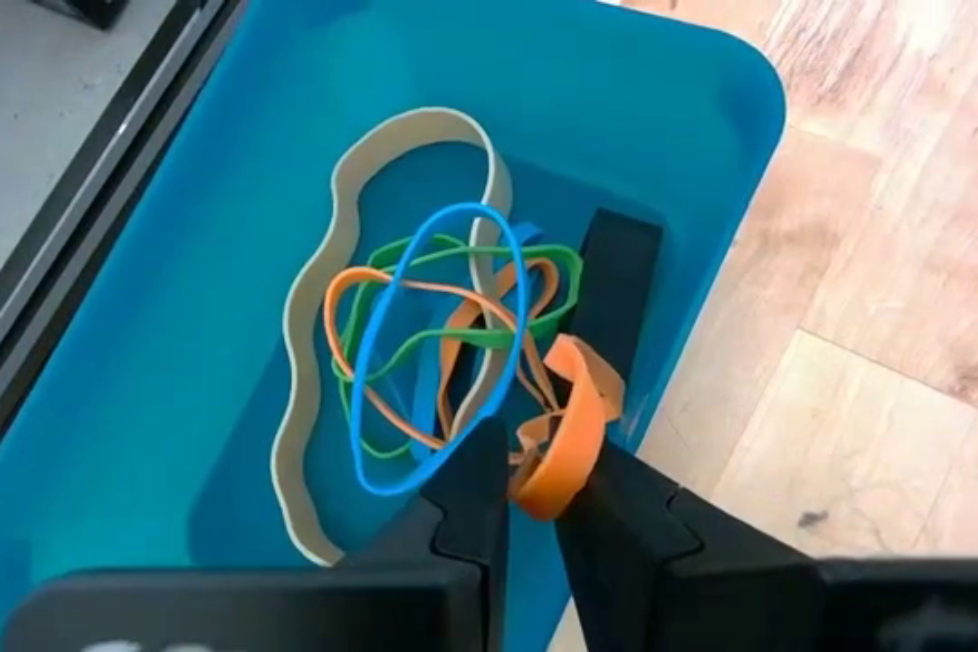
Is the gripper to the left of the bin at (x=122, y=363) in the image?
No
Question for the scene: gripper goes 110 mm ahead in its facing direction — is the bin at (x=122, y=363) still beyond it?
No
